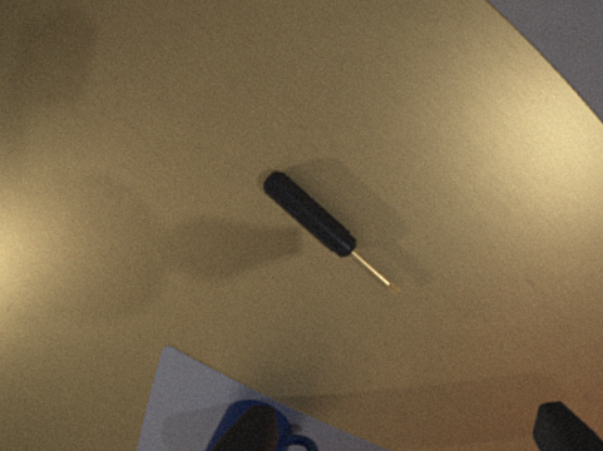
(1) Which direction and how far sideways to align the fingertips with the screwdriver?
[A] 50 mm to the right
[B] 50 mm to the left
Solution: [B] 50 mm to the left
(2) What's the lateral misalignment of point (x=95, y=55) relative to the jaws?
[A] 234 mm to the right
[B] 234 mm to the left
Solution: [B] 234 mm to the left
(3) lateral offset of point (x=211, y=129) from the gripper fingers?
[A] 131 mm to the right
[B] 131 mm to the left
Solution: [B] 131 mm to the left
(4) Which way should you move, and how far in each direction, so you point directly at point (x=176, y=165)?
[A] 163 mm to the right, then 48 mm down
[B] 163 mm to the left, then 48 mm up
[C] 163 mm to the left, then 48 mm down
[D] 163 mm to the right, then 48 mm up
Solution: [B] 163 mm to the left, then 48 mm up
